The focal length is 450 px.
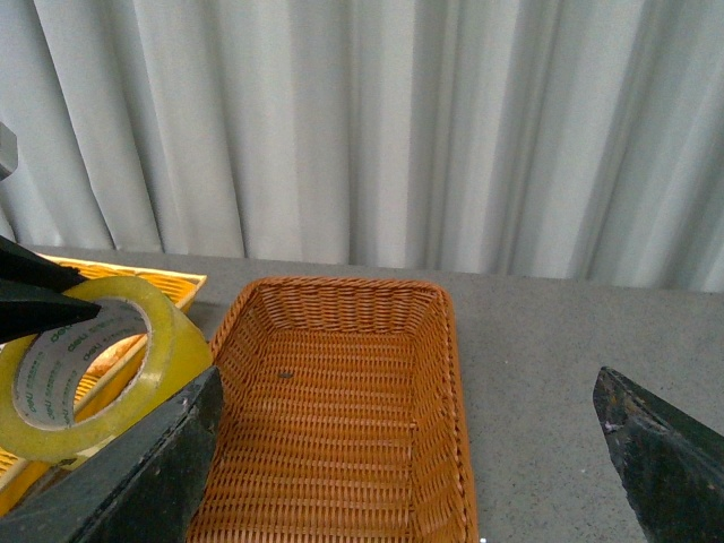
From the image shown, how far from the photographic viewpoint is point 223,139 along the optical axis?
649 millimetres

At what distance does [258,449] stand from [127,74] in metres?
0.542

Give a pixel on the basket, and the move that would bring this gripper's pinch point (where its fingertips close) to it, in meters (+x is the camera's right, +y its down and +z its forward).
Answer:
(339, 420), offset (-0.029, 0.115, 0.332)

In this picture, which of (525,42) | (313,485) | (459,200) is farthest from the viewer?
(459,200)

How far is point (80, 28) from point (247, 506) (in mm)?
604

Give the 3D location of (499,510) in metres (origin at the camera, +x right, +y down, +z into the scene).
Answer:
(0.112, 0.191, 0.365)

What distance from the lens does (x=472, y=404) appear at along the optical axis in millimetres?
469

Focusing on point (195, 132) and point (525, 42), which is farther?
point (195, 132)

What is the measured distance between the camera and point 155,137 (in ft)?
2.148

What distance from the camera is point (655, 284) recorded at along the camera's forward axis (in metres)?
0.679

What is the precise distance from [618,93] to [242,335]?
21.26 inches

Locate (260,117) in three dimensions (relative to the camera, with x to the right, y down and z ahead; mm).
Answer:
(-141, -222, 623)

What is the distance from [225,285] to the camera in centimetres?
68.3

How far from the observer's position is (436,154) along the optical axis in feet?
2.167

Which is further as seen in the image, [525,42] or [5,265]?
[525,42]

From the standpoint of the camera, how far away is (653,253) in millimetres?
652

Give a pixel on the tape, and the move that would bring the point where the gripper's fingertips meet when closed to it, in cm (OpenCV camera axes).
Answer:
[170,341], offset (-11.0, 1.2, 13.9)

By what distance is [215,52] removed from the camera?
59.1 cm

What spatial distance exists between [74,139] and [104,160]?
0.064m
